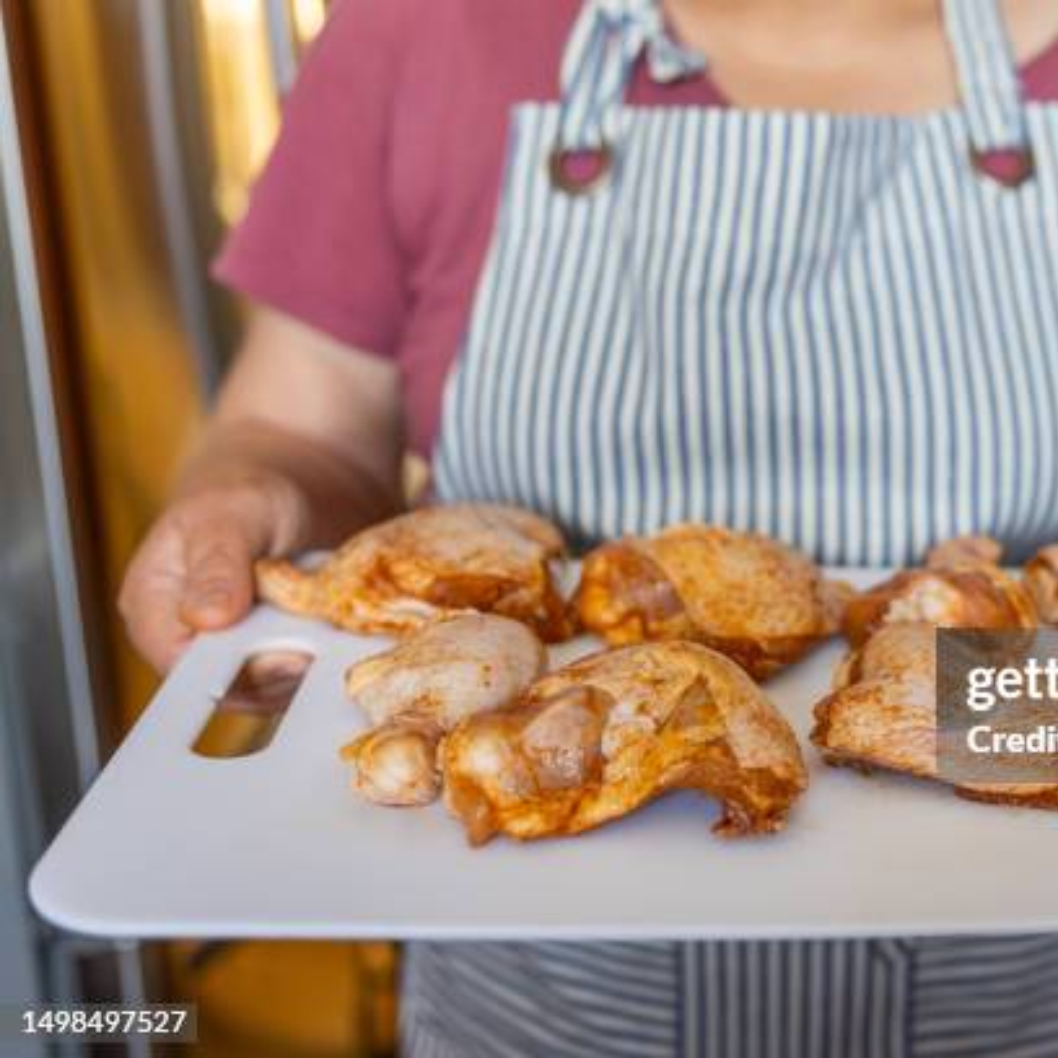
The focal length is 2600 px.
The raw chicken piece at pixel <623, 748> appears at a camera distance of 0.794 m.
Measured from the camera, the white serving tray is 0.767 m away.
